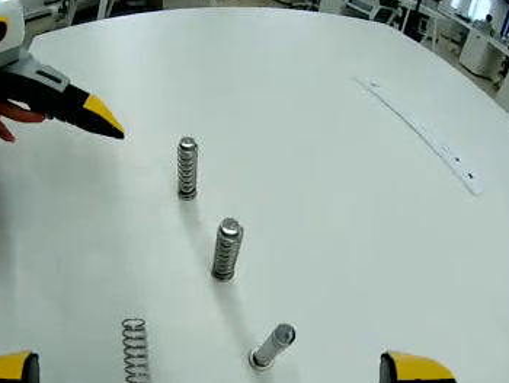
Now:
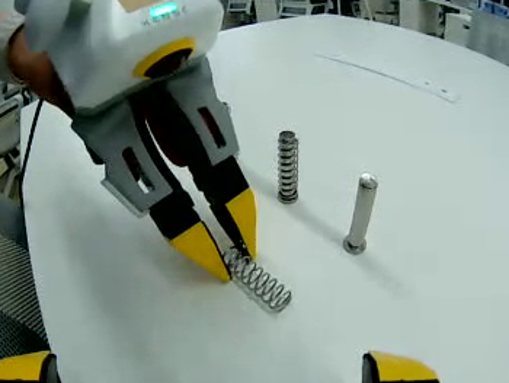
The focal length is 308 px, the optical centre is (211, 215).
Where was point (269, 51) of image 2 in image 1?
[305, 53]
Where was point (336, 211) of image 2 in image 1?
[265, 310]
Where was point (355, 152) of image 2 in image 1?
[329, 234]
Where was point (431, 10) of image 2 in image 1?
[495, 56]
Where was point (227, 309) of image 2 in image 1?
[111, 375]
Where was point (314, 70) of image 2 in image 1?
[341, 97]
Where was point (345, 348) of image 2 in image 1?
out of view
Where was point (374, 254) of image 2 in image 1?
[277, 376]
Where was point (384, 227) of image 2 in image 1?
[305, 349]
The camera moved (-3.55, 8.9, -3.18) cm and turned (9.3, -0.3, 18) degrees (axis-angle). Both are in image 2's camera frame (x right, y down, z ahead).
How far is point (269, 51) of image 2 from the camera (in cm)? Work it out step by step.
Match in image 1: (305, 53)
Lens distortion: too large to triangulate
Estimated depth ≈ 59.7 cm
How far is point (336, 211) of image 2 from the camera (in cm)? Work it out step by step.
Match in image 1: (265, 310)
Lens distortion: too large to triangulate
Estimated depth ≈ 23.2 cm
